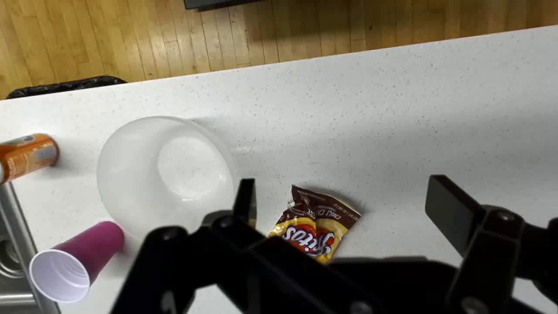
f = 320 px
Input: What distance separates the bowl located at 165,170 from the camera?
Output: Around 532 millimetres
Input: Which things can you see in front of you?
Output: A can, a bowl, a cup, a snack pack, a counter, part of a sink and a wood floor.
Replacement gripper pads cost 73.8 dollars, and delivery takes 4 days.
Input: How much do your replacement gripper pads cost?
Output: The replacement gripper pads cost 73.8 dollars.
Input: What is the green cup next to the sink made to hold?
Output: The cup is purple-pink, not green; it could hold a drink.
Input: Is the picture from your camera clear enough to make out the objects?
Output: Yes, the picture is clear enough to make out the objects.
